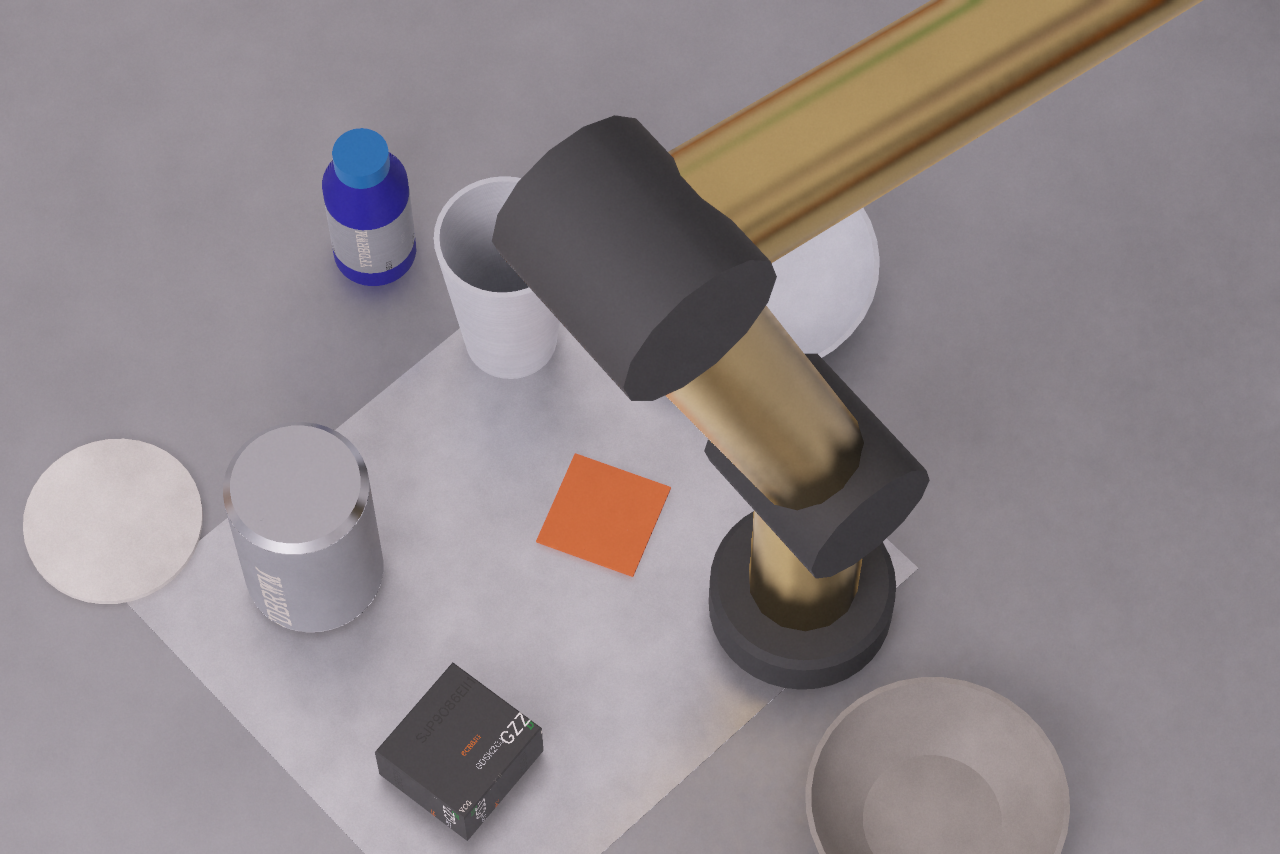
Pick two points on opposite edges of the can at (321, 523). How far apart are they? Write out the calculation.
True size ≈ 7.2 cm
Edges: (234, 541), (374, 513)
Size in pixels = √((374 - 234)² + (541 - 513)²) = 143 px
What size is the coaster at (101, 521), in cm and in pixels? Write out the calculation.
True size ≈ 9.6 cm
Edges: (23, 521), (202, 521)
Size in pixels = 202 - 23 = 179 px
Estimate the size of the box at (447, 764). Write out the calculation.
True size ≈ 6.9 cm
Edges: (416, 802), (502, 699)
Size in pixels = √((502 - 416)² + (802 - 699)²) = 134 px
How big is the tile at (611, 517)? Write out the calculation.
True size ≈ 5.6 cm
Edges: (555, 497), (651, 532)
Size in pixels = √((651 - 555)² + (532 - 497)²) = 102 px
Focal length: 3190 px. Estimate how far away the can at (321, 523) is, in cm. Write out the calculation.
Depth = focal length × true size / size in pixels = 3190 × 7.2 / 143 = 160.6 cm
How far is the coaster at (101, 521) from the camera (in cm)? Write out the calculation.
Depth = focal length × true size / size in pixels = 3190 × 9.6 / 179 = 171.1 cm
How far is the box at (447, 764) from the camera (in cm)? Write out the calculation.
Depth = focal length × true size / size in pixels = 3190 × 6.9 / 134 = 164.3 cm
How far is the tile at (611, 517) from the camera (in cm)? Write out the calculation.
Depth = focal length × true size / size in pixels = 3190 × 5.6 / 102 = 175.1 cm
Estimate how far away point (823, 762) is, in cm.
163.3
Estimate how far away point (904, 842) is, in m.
1.64
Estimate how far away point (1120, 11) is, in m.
1.30
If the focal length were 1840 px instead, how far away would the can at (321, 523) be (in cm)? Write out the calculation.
Depth = focal length × true size / size in pixels = 1840 × 7.2 / 143 = 92.6 cm
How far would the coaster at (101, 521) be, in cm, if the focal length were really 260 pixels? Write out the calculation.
Depth = focal length × true size / size in pixels = 260 × 9.6 / 179 = 13.9 cm
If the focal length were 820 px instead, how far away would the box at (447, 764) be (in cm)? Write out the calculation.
Depth = focal length × true size / size in pixels = 820 × 6.9 / 134 = 42.2 cm
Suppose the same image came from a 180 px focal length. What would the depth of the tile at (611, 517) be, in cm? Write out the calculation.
Depth = focal length × true size / size in pixels = 180 × 5.6 / 102 = 9.9 cm
